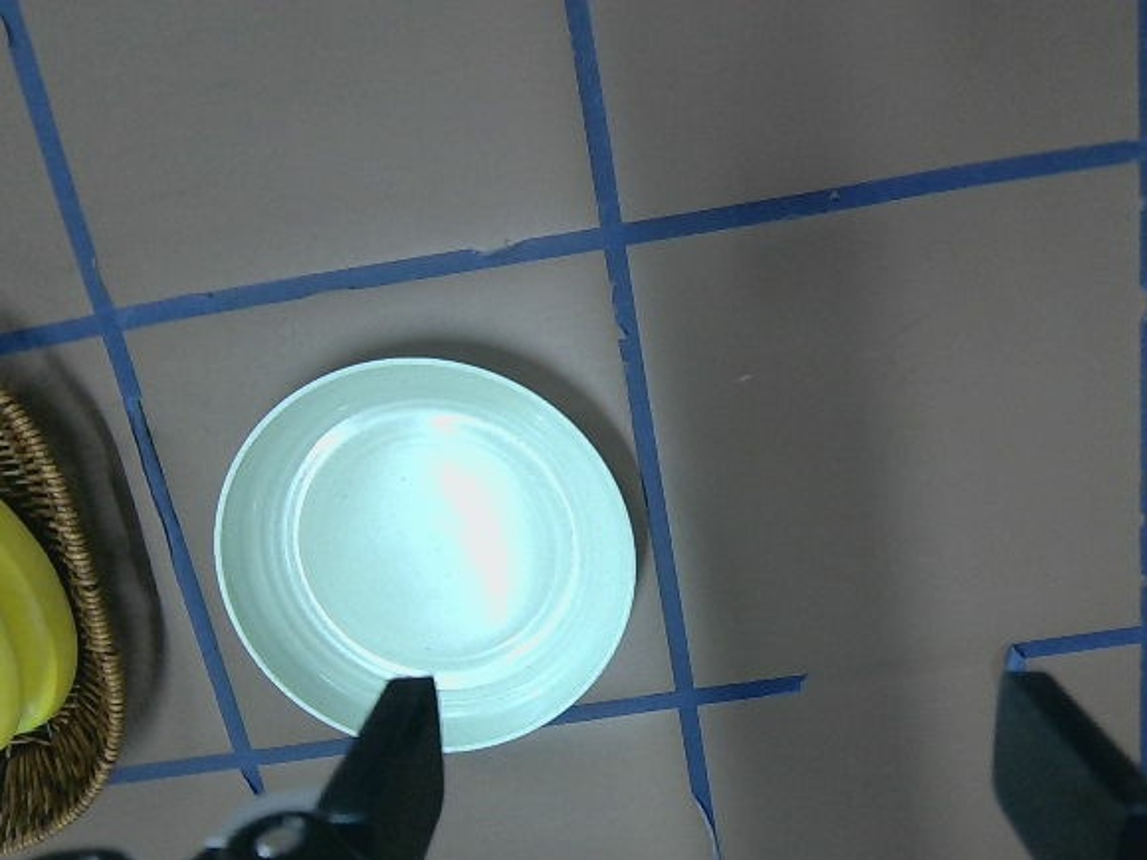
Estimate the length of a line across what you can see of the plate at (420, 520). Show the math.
True size ~ 19.6 cm
Edges: (216, 514), (632, 588)
Size in pixels = sqrt((632 - 216)**2 + (588 - 514)**2) = 423 px
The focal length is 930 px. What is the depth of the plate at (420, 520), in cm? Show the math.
Distance = focal length * true size / size in pixels = 930 * 19.6 / 423 = 43.1 cm
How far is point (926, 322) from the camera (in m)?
0.427
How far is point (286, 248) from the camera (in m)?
0.420
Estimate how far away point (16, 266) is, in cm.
42.3
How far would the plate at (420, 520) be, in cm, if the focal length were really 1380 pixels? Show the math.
Distance = focal length * true size / size in pixels = 1380 * 19.6 / 423 = 63.9 cm
